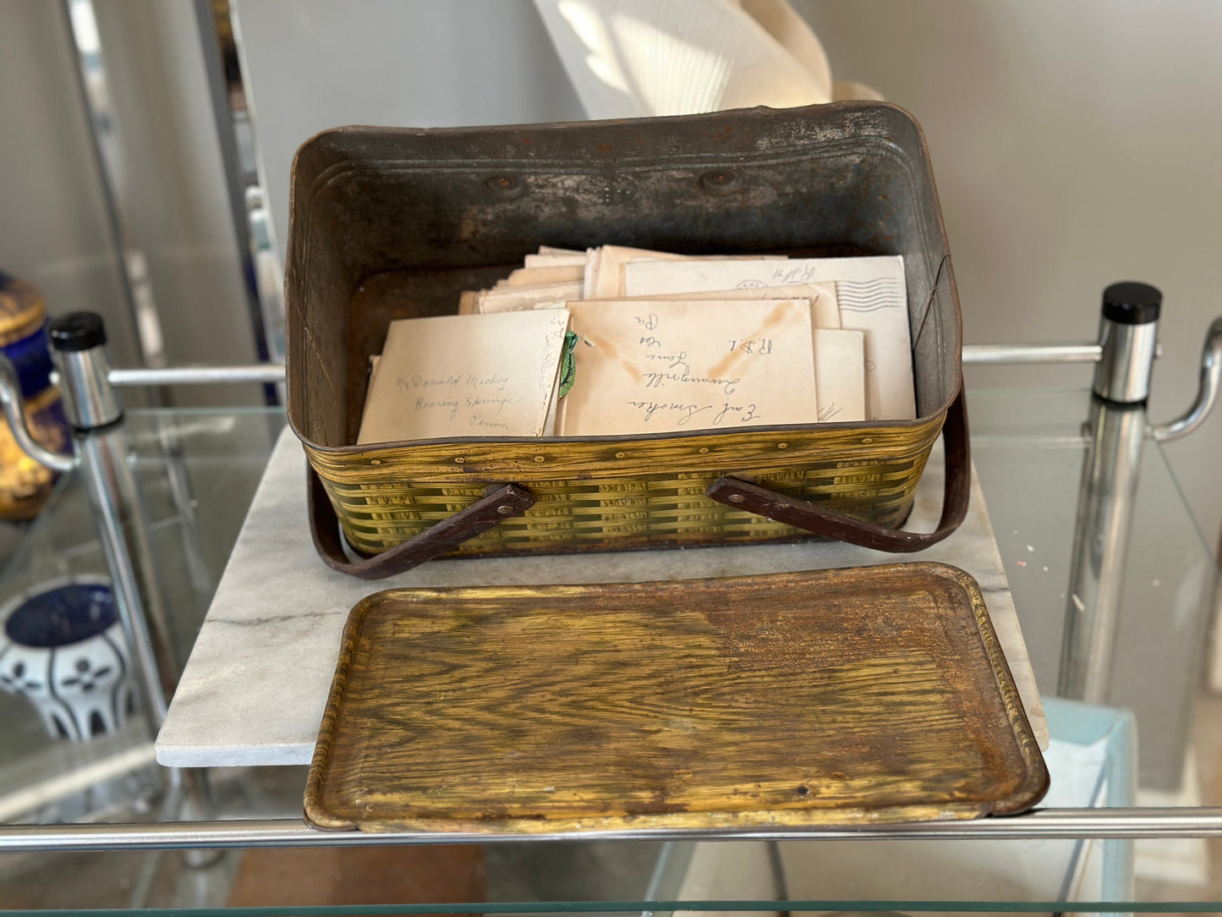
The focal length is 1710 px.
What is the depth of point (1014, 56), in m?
1.277
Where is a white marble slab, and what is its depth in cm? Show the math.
Location: (309, 612)
Edges: (200, 642), (994, 551)
Span in pixels = sqrt((994 - 200)**2 + (642 - 551)**2) = 799 px
Physical span ~ 40.7 cm
Distance from the camera = focal length * physical span / span in pixels = 1710 * 40.7 / 799 = 87.1 cm
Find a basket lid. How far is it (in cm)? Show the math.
Location: (672, 710)
Edges: (324, 722), (1015, 697)
Span in pixels = sqrt((1015 - 324)**2 + (722 - 697)**2) = 691 px
Physical span ~ 31.2 cm
Distance from the camera = focal length * physical span / span in pixels = 1710 * 31.2 / 691 = 77.2 cm
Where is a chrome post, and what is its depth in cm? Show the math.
Location: (126, 537)
Edges: (72, 317), (205, 864)
Span in pixels = sqrt((205 - 72)**2 + (864 - 317)**2) = 563 px
Physical span ~ 34.4 cm
Distance from the camera = focal length * physical span / span in pixels = 1710 * 34.4 / 563 = 104.5 cm
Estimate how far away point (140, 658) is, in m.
0.949
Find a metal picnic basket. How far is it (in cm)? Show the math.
Location: (583, 200)
Edges: (290, 341), (955, 312)
Span in pixels = sqrt((955 - 290)**2 + (341 - 312)**2) = 666 px
Physical span ~ 35.3 cm
Distance from the camera = focal length * physical span / span in pixels = 1710 * 35.3 / 666 = 90.6 cm
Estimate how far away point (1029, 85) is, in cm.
129.1
